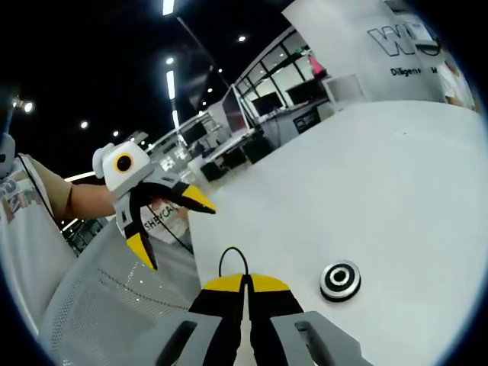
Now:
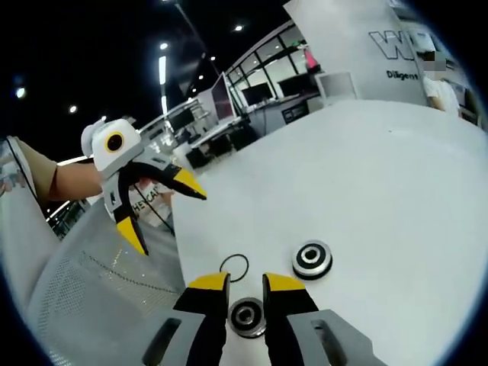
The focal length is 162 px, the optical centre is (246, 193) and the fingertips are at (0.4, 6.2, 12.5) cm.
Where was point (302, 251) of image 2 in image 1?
[330, 272]
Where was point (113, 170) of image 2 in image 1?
[125, 190]
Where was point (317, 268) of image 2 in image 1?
[346, 290]
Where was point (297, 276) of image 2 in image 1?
[326, 299]
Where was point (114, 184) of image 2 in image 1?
[126, 203]
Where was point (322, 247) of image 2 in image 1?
[350, 267]
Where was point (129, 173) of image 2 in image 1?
[139, 193]
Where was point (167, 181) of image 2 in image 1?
[176, 198]
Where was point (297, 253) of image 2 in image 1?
[326, 275]
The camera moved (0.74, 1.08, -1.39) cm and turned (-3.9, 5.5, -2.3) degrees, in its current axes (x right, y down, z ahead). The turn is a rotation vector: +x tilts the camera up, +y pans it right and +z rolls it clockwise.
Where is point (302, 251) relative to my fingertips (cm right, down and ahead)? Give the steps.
In image 1: (330, 272)
Lens distortion: too large to triangulate
Depth by eye ≈ 15.5 cm
Right of the camera ≈ 5.9 cm
Down from the camera ≈ 6.1 cm
Offset = (right, down, depth) - fingertips = (5.9, 6.1, 15.5) - (0.4, 6.2, 12.5) = (5.5, -0.1, 3.0) cm
Would the fingertips close on that exact spot? no
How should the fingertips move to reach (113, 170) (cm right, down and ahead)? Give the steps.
In image 1: (125, 190)
Lens distortion: too large to triangulate
Depth by eye ≈ 16.6 cm
Right of the camera ≈ -18.2 cm
Down from the camera ≈ -3.2 cm
Offset = (right, down, depth) - fingertips = (-18.2, -3.2, 16.6) - (0.4, 6.2, 12.5) = (-18.6, -9.4, 4.1) cm
Would the fingertips close on that exact spot? no
